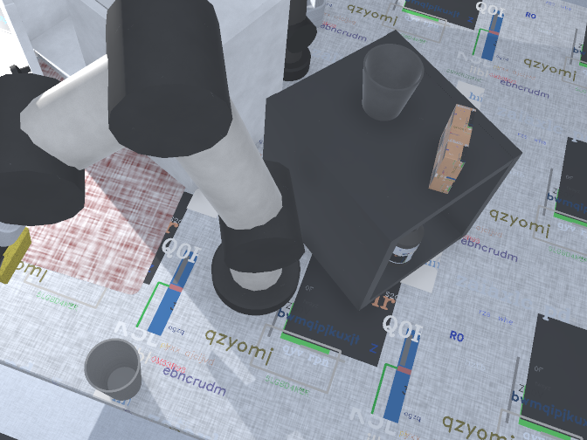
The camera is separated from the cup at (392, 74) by 90 cm.
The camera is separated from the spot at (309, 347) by 100 cm.
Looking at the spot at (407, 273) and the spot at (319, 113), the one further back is the spot at (407, 273).
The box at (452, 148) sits 79 cm from the camera.
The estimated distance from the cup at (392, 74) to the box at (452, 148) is 17 cm.
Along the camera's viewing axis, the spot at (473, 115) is 82 cm out.
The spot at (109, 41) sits 57 cm from the camera.
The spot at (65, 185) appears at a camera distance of 62 cm.
